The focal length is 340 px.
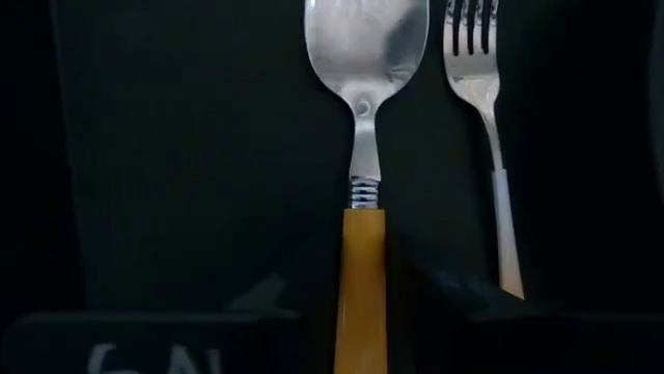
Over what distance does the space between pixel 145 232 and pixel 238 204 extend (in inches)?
1.19

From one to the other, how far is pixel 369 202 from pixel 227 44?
72mm

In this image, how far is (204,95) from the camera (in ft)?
0.365

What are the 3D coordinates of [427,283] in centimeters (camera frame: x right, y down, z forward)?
(2.0, 2.0, 7.2)

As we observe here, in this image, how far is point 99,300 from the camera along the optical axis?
10.4cm

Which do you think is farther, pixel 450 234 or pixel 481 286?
pixel 450 234

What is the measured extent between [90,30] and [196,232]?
7.4cm

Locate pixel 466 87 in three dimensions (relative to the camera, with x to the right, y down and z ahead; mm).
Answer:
(48, -37, 121)

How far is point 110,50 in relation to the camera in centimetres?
10.8

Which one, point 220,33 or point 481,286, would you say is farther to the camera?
point 220,33

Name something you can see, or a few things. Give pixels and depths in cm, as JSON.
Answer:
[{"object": "fork", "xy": [488, 124], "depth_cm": 12.0}, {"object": "spoon", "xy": [365, 62], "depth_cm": 11.5}]

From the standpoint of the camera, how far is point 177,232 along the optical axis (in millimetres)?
108

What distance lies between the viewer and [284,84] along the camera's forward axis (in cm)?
11.5

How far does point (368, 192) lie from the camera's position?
4.41 inches

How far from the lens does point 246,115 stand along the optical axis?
0.371ft

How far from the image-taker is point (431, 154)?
4.73 inches
